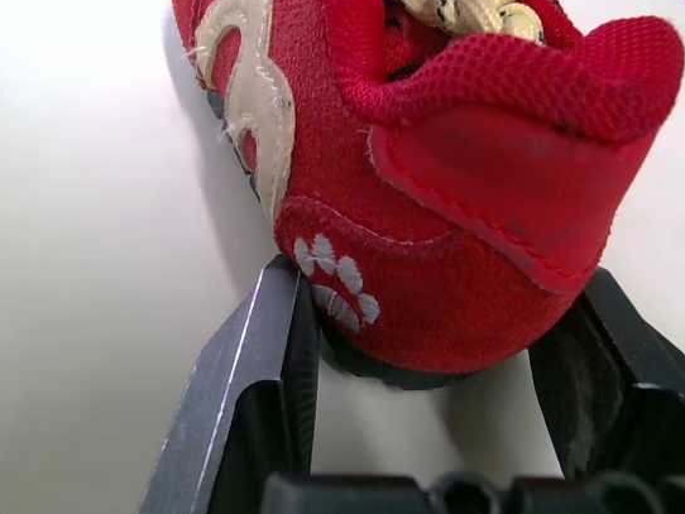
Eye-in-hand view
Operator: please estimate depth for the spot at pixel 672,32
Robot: 2.3 inches, roughly.
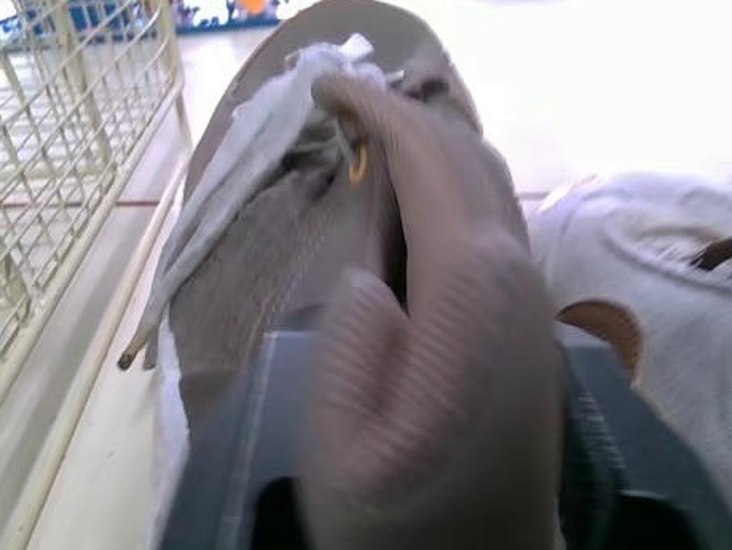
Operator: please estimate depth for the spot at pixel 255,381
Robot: 2.8 inches, roughly.
